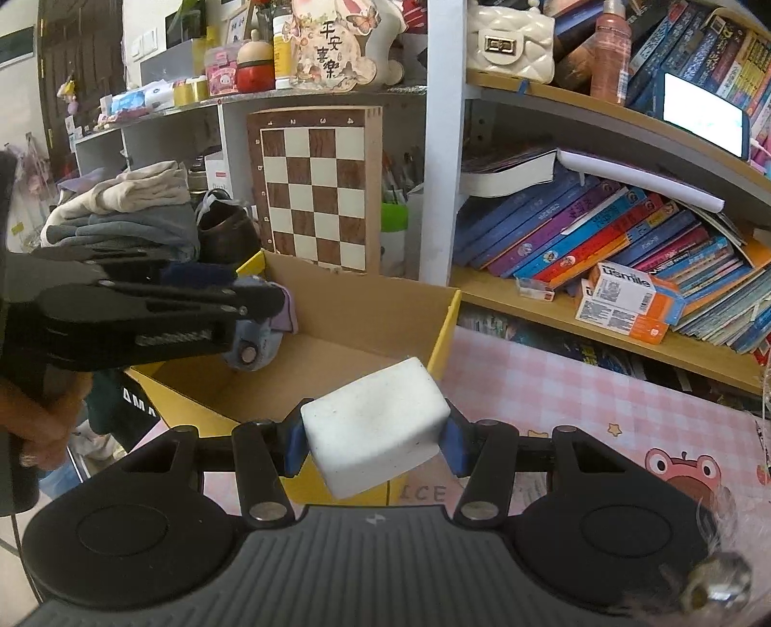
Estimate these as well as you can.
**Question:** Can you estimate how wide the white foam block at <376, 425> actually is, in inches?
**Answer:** 1.9 in

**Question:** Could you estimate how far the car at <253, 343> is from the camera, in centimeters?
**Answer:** 21.8 cm

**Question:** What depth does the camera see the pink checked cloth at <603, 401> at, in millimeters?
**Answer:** 377 mm

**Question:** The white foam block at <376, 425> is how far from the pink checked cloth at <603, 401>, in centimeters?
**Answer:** 39.7 cm

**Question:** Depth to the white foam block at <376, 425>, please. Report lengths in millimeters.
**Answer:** 112 mm

